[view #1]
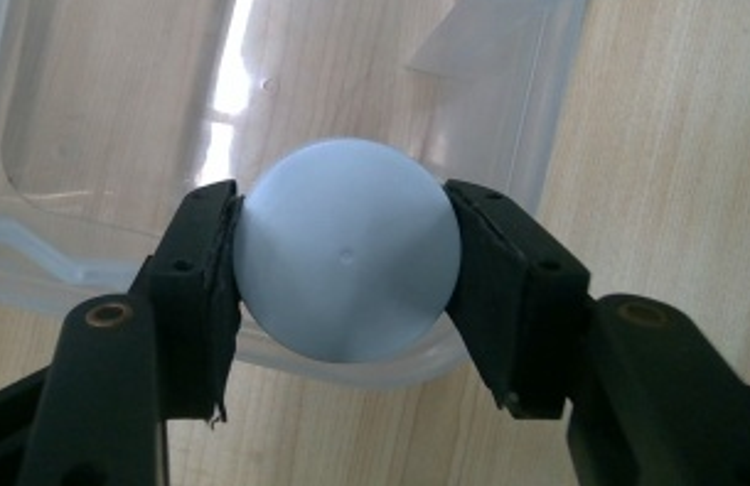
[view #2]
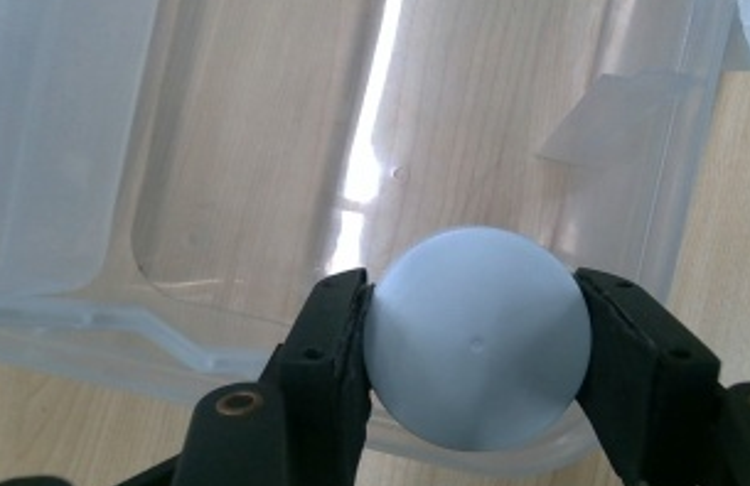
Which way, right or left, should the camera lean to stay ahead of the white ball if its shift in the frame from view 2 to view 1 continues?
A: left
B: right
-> A
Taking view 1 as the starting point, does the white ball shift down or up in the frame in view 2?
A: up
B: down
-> B
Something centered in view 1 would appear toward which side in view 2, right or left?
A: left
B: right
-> B
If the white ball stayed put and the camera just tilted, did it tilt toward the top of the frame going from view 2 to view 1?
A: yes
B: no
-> B
